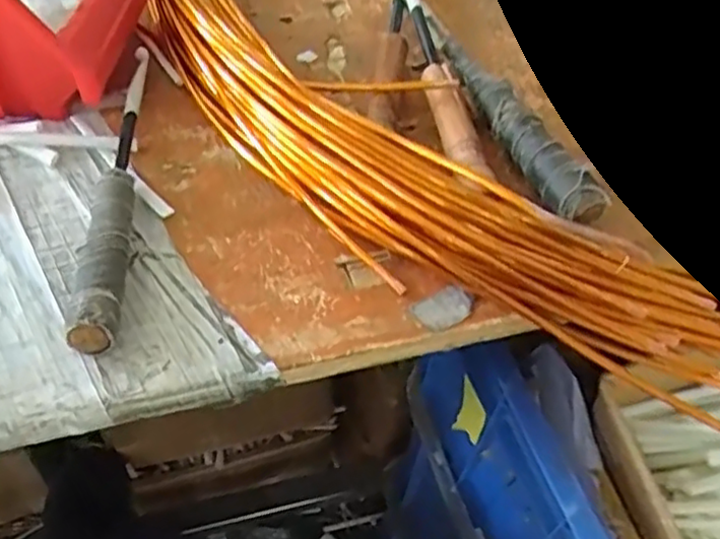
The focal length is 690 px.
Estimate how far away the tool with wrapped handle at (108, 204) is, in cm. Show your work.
Opposite edges: (141, 45), (87, 355)
True size ≈ 20.0 cm
Size in the image = √((141 - 87)² + (355 - 45)²) = 315 px
Distance = focal length × true size / size in the image = 690 × 20.0 / 315 = 43.8 cm
